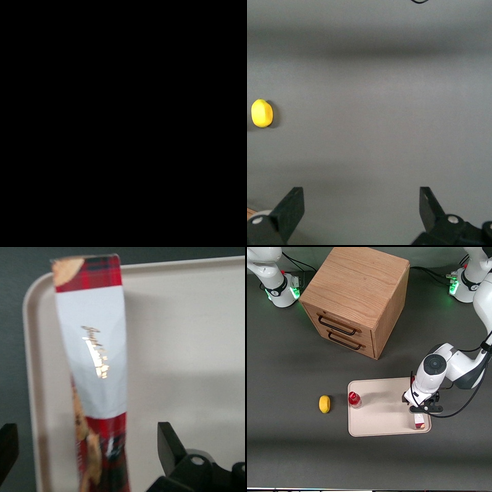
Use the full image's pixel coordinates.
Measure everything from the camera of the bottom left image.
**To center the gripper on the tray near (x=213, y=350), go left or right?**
Should be right.

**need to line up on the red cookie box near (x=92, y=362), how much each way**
6 millimeters to the right and 48 millimeters up, roughly.

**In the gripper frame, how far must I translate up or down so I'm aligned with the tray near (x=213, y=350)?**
Should be 40 millimeters up.

